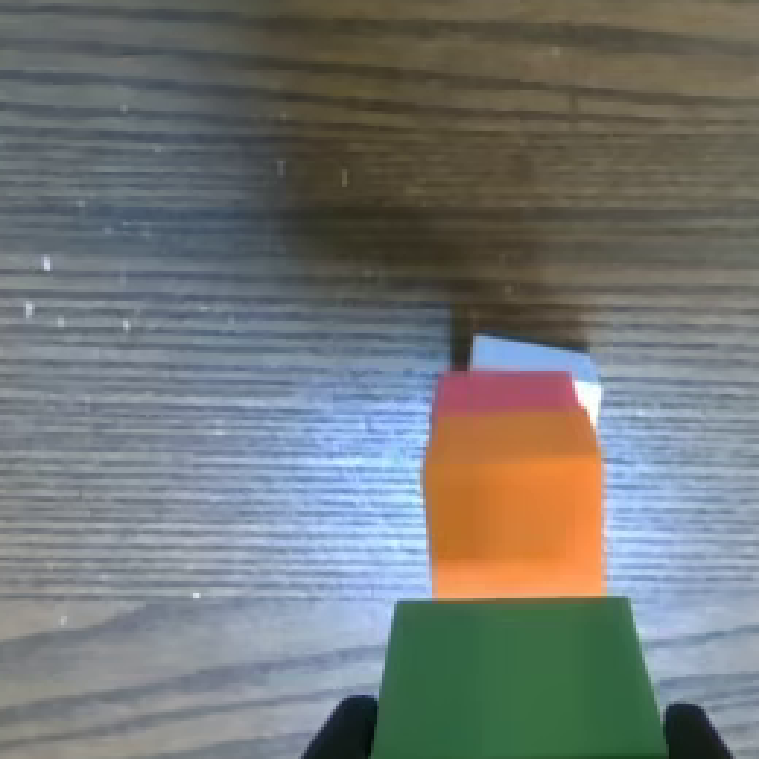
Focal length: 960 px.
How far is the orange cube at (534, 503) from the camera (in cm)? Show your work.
Actual size ≈ 2.6 cm
Endpoints: (428, 507), (600, 501)
Size in pixels = sqrt((600 - 428)^2 + (507 - 501)^2) = 172 px
Distance = focal length * actual size / size in pixels = 960 * 2.6 / 172 = 14.5 cm
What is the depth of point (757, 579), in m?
0.229
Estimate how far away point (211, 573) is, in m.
0.226
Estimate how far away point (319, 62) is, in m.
0.190
